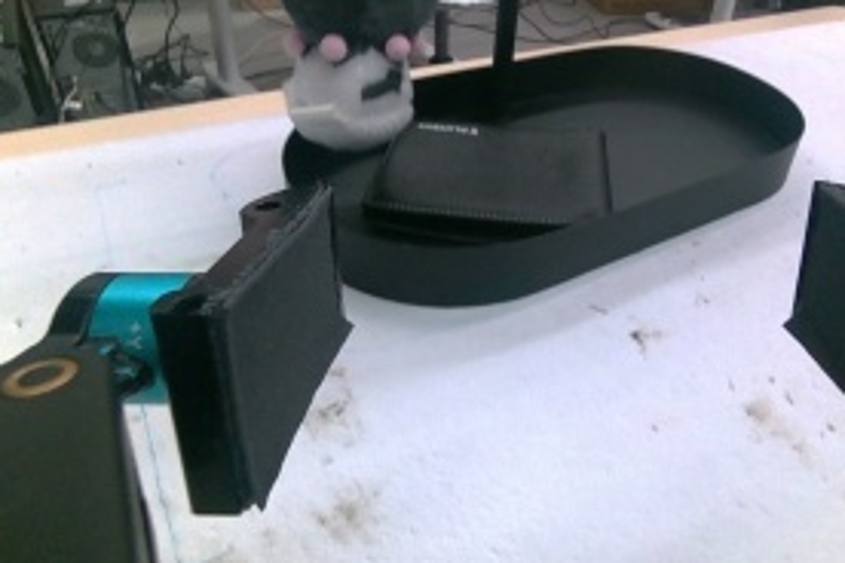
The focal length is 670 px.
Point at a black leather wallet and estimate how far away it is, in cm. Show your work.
Location: (476, 182)
Edge pixels: (375, 182), (607, 182)
Apparent span = 607 - 375 = 232 px
Actual span ≈ 11.1 cm
Depth = focal length · actual span / apparent span = 670 · 11.1 / 232 = 32.1 cm
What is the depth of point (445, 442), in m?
0.213
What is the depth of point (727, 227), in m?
0.328
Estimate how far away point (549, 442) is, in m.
0.217
